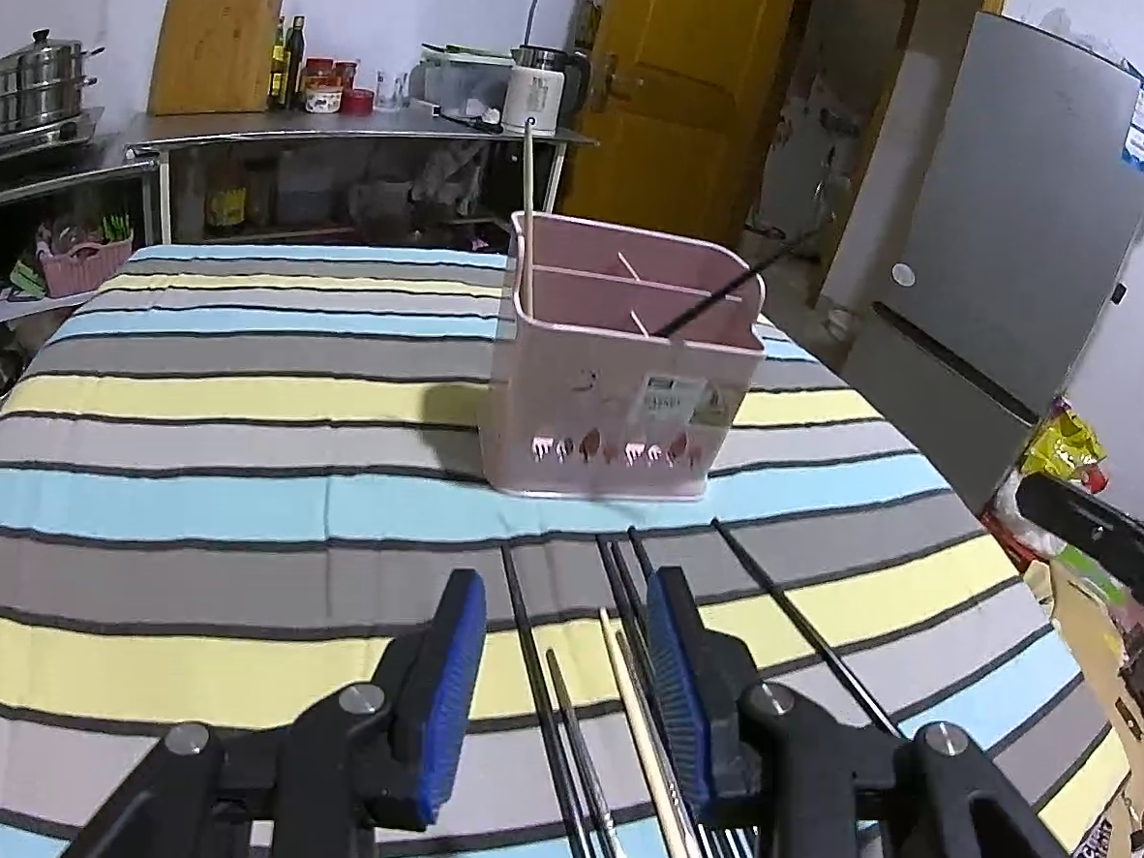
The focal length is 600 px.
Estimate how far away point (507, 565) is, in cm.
30.0
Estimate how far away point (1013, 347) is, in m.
0.96
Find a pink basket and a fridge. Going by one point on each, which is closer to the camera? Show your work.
Pink basket: pixel (595, 406), depth ~ 32.2 cm
Fridge: pixel (1041, 187), depth ~ 82.1 cm
Comparison: 32.2 < 82.1
Closer: pink basket
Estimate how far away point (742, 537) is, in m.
0.35
